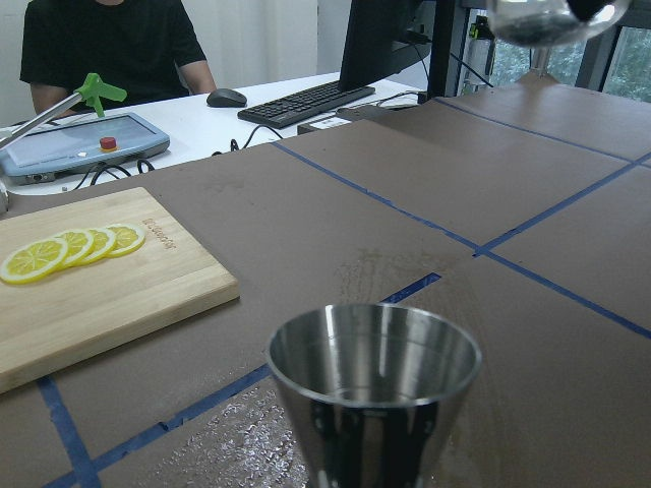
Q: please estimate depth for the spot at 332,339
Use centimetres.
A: About 13.5 cm
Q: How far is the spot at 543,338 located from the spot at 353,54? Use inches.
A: About 25.7 in
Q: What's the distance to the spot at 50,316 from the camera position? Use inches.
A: About 14.4 in
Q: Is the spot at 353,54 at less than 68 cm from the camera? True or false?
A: False
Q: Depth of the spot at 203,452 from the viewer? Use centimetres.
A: About 28.8 cm
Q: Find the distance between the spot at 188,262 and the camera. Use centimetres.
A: About 43.3 cm
